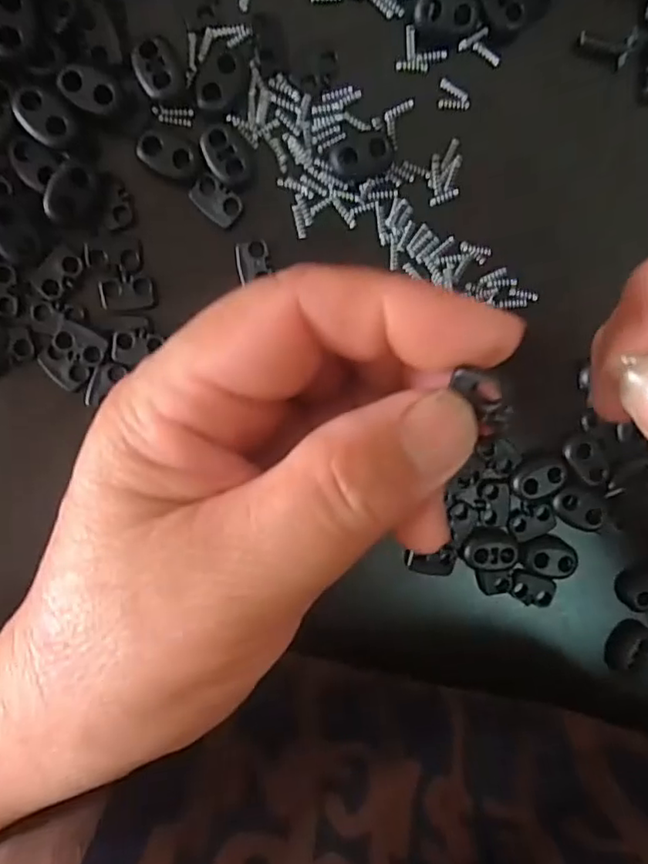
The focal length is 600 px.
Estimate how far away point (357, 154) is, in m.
0.203
